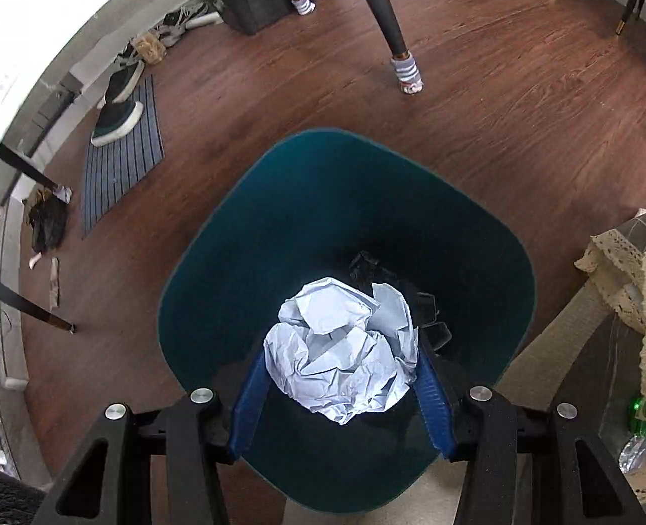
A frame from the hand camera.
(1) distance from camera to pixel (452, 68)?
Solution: Somewhere near 53 cm.
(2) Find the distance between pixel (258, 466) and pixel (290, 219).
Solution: Close to 22 cm.
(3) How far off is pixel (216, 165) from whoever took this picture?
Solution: Depth: 63 cm.
